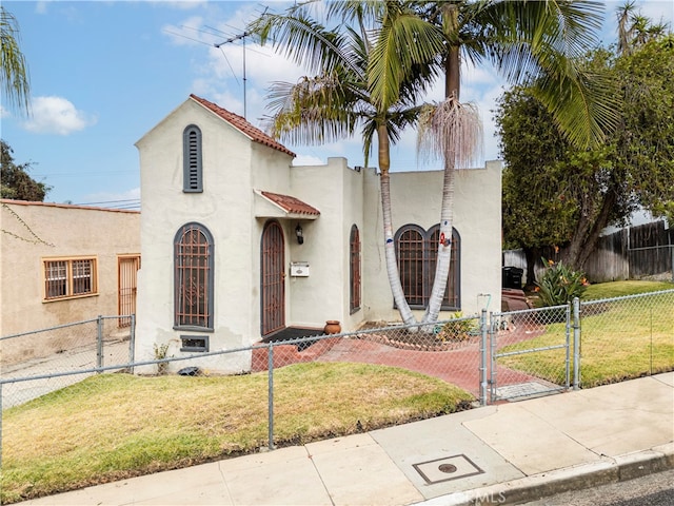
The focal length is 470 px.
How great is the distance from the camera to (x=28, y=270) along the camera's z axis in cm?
1196

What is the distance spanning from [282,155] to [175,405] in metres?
6.13

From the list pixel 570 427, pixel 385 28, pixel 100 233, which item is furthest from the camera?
pixel 100 233

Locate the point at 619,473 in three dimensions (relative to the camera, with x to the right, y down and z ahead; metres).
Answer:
(2.70, 2.11, 4.53)

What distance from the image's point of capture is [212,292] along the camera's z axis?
9.45 m

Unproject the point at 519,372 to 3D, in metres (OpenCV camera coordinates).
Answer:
(2.92, 1.91, 7.57)

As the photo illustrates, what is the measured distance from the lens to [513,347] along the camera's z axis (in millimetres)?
9047

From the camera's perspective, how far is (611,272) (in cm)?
1997

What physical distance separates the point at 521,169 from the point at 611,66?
3.93 m

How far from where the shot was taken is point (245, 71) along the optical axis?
40.3 ft

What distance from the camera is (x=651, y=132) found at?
44.8ft

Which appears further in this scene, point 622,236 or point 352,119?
point 622,236

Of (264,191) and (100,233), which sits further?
(100,233)

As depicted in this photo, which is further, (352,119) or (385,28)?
(352,119)

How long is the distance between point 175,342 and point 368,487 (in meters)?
6.48

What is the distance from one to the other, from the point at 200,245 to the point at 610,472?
770 cm

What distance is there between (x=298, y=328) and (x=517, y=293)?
8.95 metres

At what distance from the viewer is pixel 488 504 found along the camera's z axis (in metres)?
4.13

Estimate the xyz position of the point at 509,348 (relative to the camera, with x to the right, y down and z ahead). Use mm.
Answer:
(3308, 1831, 9094)

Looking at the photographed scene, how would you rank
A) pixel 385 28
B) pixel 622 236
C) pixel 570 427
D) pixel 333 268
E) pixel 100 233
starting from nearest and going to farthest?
pixel 570 427
pixel 385 28
pixel 333 268
pixel 100 233
pixel 622 236

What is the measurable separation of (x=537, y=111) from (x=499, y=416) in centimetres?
1207

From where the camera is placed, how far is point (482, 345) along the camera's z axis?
627cm

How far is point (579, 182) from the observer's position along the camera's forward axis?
14719 mm
